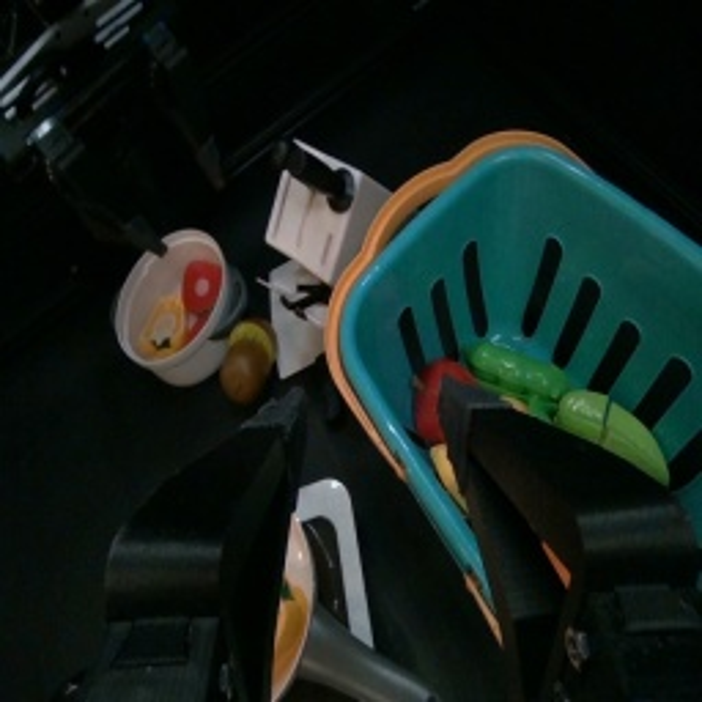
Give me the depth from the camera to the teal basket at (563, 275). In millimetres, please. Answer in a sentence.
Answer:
From where the picture was taken, the teal basket at (563, 275) is about 302 millimeters away.
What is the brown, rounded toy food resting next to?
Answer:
It is next to the small white tub holding red and yellow pieces.
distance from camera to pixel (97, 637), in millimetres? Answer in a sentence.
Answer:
From the look of it, pixel (97, 637) is 379 millimeters from the camera.
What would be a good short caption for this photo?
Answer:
Robot gripper above toy food and containers
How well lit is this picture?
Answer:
Dim, with a very dark background
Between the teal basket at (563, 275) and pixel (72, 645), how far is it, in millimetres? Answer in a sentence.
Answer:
The distance from pixel (72, 645) to the teal basket at (563, 275) is 472 millimeters.
